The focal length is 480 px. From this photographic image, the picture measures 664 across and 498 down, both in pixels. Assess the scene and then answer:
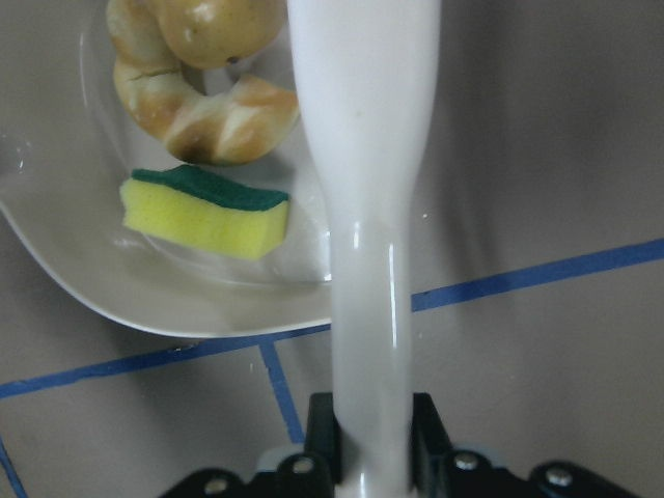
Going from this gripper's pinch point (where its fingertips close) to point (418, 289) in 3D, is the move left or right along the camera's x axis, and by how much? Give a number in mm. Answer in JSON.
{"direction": "right", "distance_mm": 33}

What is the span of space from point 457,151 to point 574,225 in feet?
0.22

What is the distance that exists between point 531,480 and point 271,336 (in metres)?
0.19

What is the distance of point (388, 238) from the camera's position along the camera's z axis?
130mm

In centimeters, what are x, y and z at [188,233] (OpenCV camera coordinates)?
(-6.9, -0.8, 22.8)

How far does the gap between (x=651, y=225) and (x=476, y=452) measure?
6.58 inches

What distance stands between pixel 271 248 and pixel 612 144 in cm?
16.8

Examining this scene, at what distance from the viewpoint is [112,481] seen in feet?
1.13

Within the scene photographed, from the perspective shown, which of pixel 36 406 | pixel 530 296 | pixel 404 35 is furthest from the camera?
pixel 36 406

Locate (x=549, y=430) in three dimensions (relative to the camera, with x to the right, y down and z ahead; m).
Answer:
(0.117, 0.097, 0.260)

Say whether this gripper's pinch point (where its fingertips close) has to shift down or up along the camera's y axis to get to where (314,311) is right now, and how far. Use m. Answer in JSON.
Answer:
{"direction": "up", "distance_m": 0.027}

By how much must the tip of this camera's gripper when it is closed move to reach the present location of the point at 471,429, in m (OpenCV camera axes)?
(0.065, 0.042, 0.110)

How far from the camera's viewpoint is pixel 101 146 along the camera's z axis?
0.28m

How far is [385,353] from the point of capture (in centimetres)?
13.1

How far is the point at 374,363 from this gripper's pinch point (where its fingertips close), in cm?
4.0

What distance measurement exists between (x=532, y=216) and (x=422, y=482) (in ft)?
0.48

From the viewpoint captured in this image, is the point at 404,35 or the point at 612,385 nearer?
the point at 404,35

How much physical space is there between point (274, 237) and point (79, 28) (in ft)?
0.51

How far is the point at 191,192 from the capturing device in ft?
0.74

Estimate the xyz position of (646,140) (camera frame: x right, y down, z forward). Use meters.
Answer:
(0.140, -0.049, 0.215)

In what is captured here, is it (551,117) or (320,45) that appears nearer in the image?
(320,45)

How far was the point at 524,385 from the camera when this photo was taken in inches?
10.10

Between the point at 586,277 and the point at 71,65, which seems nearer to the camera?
the point at 586,277

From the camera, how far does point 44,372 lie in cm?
33.2

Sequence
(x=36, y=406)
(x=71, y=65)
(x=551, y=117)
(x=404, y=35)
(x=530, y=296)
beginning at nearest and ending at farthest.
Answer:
1. (x=404, y=35)
2. (x=551, y=117)
3. (x=530, y=296)
4. (x=71, y=65)
5. (x=36, y=406)

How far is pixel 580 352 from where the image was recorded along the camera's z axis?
0.805ft

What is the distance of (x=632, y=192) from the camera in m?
0.22
